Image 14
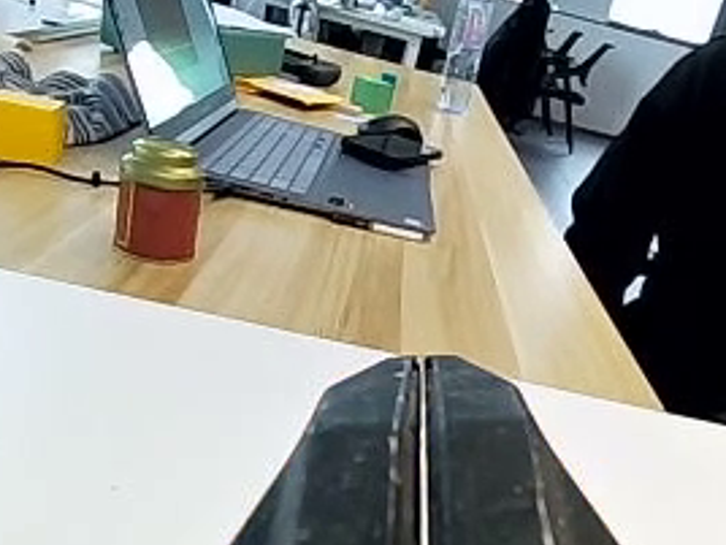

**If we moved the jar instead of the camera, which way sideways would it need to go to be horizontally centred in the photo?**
right

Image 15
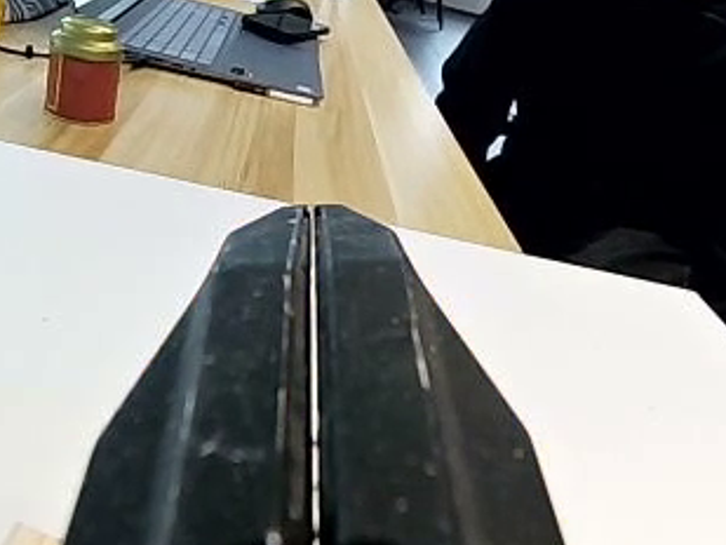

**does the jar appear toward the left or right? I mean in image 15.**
left

